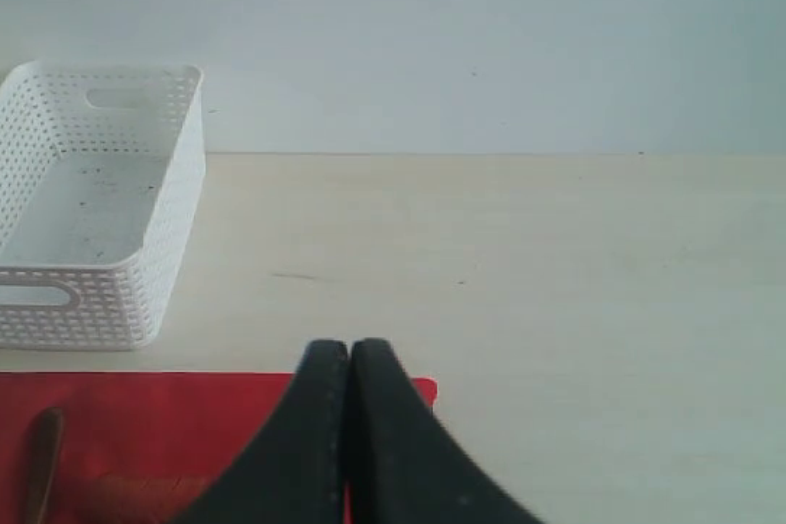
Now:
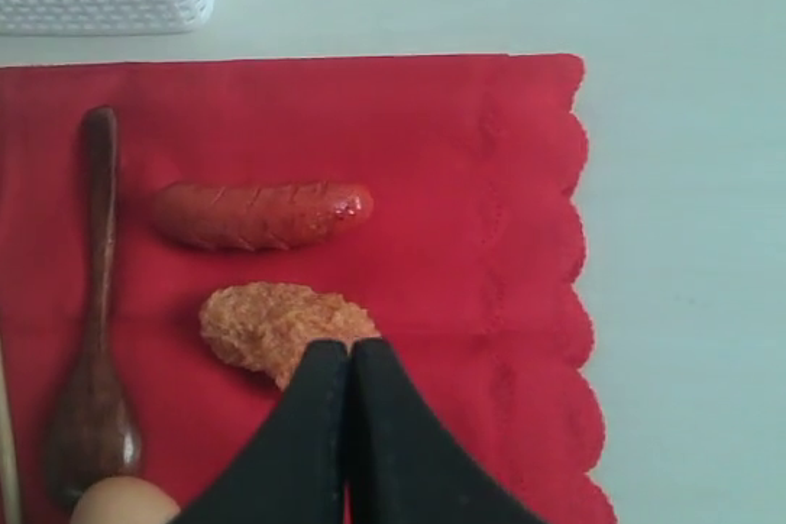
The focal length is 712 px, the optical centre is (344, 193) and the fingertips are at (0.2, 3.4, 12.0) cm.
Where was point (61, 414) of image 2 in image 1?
out of view
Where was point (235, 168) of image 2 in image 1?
[160, 462]
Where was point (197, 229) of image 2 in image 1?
[121, 512]
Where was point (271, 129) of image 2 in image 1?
[194, 429]
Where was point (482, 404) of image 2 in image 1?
out of view
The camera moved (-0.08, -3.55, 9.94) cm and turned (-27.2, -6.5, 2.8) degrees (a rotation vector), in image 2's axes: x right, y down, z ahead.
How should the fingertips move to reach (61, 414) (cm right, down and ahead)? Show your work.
Match in image 1: out of view, so can't triangulate
Estimated depth: about 29.0 cm
Right of the camera: about -11.4 cm
Down from the camera: about 8.9 cm
From the fingertips = (right, down, depth) - fingertips = (-11.4, 8.9, 29.0) - (0.2, 3.4, 12.0) = (-11.6, 5.5, 17.0) cm
If I closed now, would that point be between the fingertips? no
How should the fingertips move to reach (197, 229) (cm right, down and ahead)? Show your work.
Match in image 1: (121, 512)
Lens distortion: small
Without the rotation = (121, 512) rotated by (27.2, 6.5, -2.8) degrees = (230, 159)
Parallax in y = 159 - 229 = -70 px
Pixels from centre = 159 - 193 = -34 px
Depth = (focal length * move down - pixels from centre * move ahead) / parallax = (712 * (-3.55) - (-34) * 9.94) / (-70) = (-2527.6 - (-337.96)) / (-70) = -2189.64 / (-70) = 31.3 cm
Right of the camera = (x - centre x) * depth / focal length = (197 - 344) * 31.3 / 712 = -6.5 cm
Down from the camera = (y - centre y) * depth / focal length = (229 - 193) * 31.3 / 712 = 1.6 cm
From the fingertips = (right, down, depth) - fingertips = (-6.5, 1.6, 31.3) - (0.2, 3.4, 12.0) = (-6.7, -1.8, 19.3) cm
If I closed now, would that point be between the fingertips? no
